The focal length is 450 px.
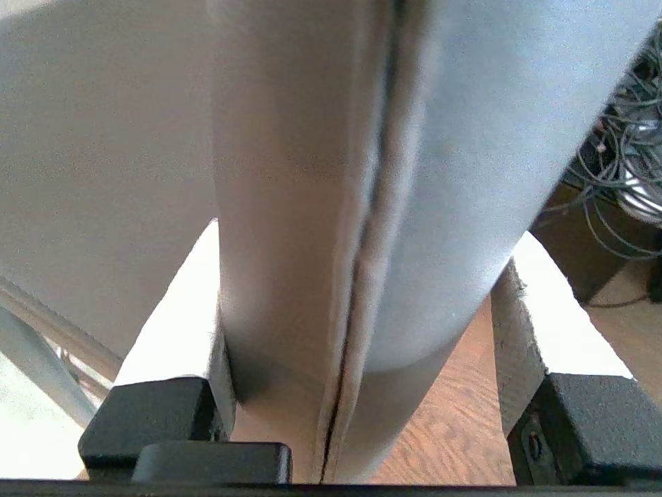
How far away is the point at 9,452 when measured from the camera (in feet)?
2.061

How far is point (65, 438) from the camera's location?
0.648 m

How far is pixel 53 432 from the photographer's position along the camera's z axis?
653 millimetres

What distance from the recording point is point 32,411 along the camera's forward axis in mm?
670

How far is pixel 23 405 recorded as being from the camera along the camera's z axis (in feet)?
2.216

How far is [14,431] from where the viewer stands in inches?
25.50

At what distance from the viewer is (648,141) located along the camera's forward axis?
20.49 inches

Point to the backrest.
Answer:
[289,173]
